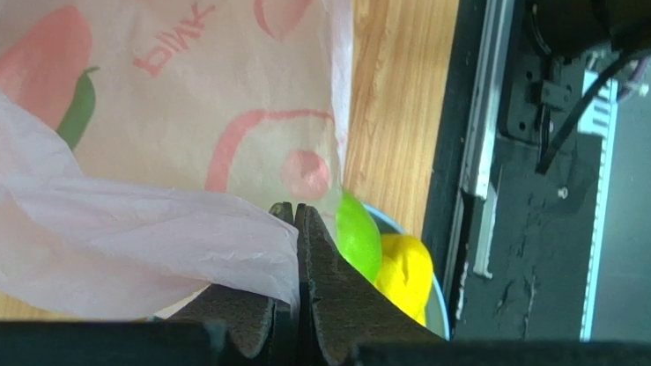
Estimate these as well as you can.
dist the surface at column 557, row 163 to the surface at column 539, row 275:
88 millimetres.
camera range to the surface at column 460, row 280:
422 millimetres.
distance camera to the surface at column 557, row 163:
453 millimetres.
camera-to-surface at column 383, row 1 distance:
398 millimetres.
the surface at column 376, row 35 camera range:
396 millimetres.
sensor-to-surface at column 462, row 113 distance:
432 millimetres.
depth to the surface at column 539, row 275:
446 millimetres.
